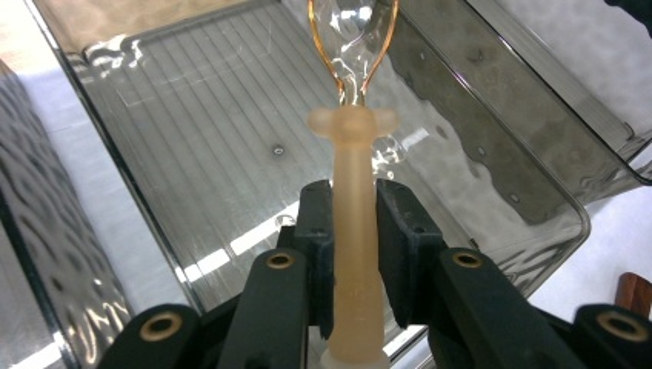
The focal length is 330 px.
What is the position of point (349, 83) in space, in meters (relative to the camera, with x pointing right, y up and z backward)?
(0.006, 0.026, -0.085)

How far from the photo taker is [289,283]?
0.203ft

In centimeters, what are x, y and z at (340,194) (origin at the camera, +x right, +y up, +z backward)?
(0.4, -0.2, -8.4)

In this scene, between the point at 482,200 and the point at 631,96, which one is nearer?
the point at 482,200

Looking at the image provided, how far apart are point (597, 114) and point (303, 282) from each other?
0.33 meters

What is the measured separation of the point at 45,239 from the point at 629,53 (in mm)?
383

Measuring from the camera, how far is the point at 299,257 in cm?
6.9

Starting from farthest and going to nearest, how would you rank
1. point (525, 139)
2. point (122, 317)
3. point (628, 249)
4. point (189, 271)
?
point (628, 249), point (525, 139), point (189, 271), point (122, 317)

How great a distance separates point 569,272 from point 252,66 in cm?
25.7

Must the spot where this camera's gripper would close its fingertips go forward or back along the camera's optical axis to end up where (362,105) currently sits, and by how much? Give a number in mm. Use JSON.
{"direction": "back", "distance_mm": 29}

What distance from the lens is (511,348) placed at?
0.153 feet

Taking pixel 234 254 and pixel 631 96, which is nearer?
pixel 234 254

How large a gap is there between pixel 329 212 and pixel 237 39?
21.0cm

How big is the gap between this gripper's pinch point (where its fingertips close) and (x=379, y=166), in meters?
0.11

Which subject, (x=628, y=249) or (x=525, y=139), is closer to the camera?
(x=525, y=139)

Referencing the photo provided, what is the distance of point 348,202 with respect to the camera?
0.08 m

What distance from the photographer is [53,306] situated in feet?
0.32

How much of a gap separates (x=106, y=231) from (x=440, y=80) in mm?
194

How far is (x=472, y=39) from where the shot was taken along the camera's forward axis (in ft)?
0.63

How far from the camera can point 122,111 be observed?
0.671 ft

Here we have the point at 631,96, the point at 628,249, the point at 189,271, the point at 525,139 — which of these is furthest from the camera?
the point at 631,96

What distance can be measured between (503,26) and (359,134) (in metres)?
0.30

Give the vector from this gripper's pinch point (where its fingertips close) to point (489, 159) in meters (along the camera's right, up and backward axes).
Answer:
(0.075, 0.021, -0.057)

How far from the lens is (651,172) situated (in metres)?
0.24

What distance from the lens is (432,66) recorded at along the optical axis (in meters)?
0.17

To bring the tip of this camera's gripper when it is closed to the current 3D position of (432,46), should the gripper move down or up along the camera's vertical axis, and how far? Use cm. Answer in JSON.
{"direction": "up", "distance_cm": 7.7}

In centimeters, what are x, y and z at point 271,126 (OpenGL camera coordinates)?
(-3.6, 3.8, -22.0)
